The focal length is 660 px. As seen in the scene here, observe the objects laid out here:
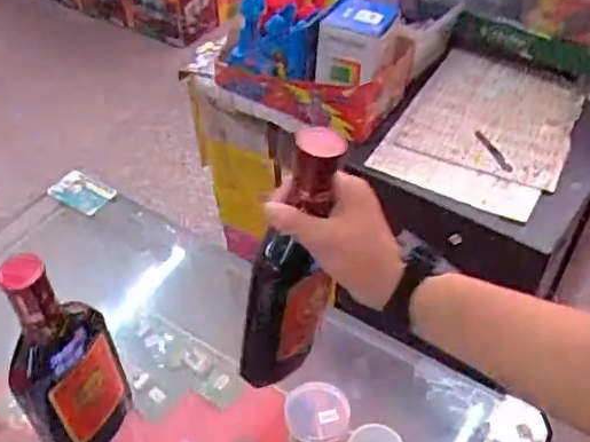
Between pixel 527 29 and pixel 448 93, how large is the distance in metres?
0.234

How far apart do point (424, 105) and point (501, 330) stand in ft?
2.707

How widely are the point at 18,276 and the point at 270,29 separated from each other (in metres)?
0.786

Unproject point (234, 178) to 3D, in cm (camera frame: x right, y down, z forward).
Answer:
(-13.6, -9.6, 147.8)

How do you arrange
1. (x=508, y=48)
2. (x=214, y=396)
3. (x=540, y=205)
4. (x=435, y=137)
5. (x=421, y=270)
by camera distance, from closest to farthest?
(x=421, y=270)
(x=214, y=396)
(x=540, y=205)
(x=435, y=137)
(x=508, y=48)

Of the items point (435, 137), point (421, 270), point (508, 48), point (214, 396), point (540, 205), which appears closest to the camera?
point (421, 270)

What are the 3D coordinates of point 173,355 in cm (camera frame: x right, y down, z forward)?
(-18.9, 20.9, 102.5)

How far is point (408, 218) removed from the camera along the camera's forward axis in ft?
3.632

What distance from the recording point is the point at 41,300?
522 mm

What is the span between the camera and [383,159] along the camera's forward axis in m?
1.169

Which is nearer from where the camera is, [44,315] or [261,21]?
[44,315]

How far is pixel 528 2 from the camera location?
134.9 centimetres

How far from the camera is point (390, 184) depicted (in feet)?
3.714

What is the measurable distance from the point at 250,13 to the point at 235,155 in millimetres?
345

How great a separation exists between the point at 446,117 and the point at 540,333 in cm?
79.7

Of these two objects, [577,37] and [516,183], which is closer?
[516,183]

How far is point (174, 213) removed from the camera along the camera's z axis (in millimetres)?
1946

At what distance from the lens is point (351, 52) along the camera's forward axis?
3.687 feet

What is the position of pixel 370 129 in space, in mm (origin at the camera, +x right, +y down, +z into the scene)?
(138, -167, 1217)

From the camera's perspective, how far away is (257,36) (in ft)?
4.006

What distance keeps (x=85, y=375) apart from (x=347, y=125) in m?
0.711

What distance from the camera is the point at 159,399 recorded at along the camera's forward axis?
97.3 cm

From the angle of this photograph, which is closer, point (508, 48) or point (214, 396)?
point (214, 396)
